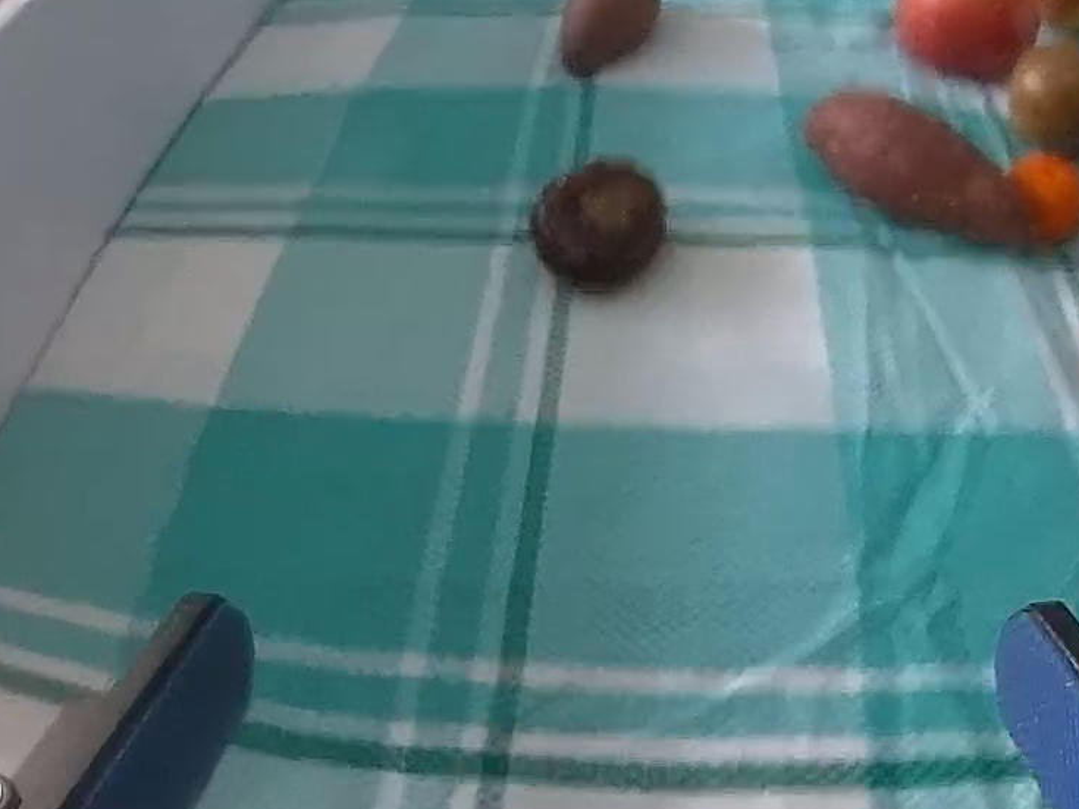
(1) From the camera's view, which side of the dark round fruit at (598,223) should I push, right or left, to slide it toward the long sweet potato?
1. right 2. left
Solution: 2
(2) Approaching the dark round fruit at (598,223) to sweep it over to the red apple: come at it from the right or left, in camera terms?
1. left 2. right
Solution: 1
